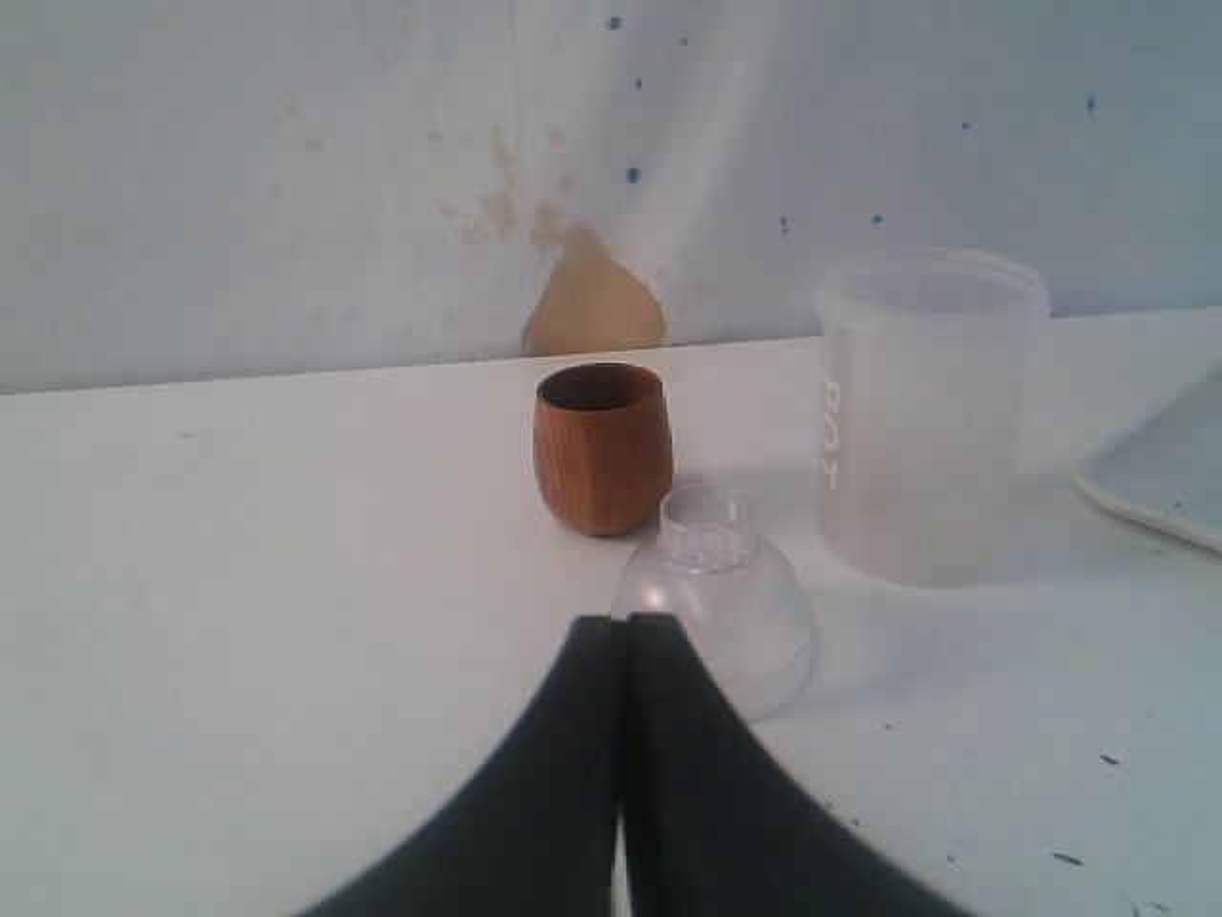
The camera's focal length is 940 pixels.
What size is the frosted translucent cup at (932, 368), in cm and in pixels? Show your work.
Physical span ~ 15.9 cm
Edge pixels: (932, 251), (932, 585)
Span in pixels = 585 - 251 = 334 px
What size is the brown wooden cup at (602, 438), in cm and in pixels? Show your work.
Physical span ~ 9.7 cm
Edge pixels: (602, 363), (602, 533)
Span in pixels = 533 - 363 = 170 px
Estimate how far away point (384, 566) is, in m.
0.48
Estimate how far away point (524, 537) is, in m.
0.49
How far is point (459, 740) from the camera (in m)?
0.37
